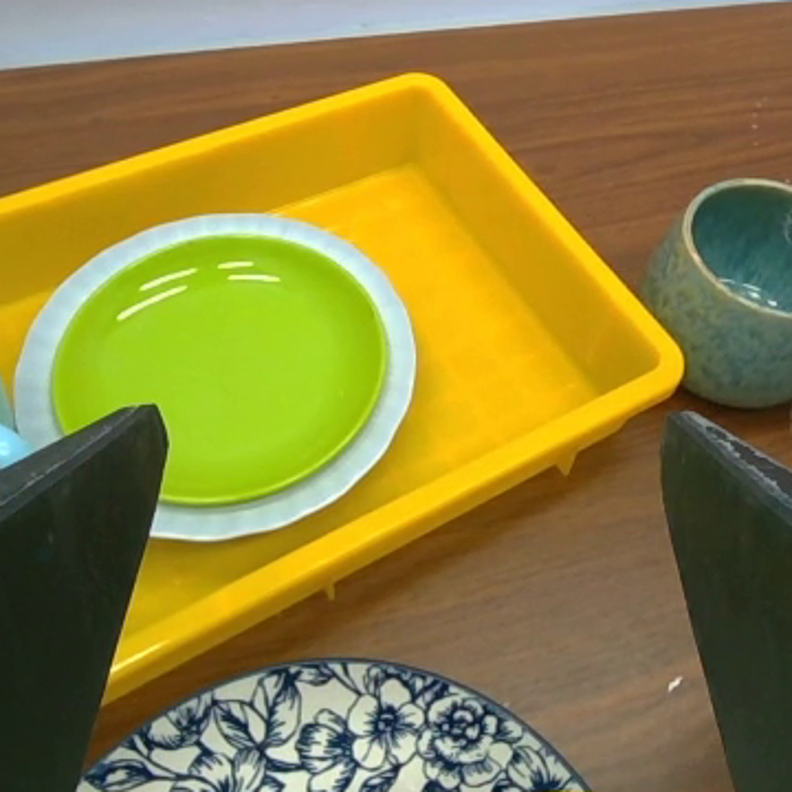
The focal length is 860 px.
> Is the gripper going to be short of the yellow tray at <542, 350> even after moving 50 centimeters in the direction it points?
no
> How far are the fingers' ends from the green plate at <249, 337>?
29.5 centimeters
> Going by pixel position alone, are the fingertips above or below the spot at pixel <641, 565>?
above
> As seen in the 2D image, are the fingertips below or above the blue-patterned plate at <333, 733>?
above
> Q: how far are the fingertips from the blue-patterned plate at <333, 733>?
20.0 centimeters
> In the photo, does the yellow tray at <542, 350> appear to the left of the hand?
no
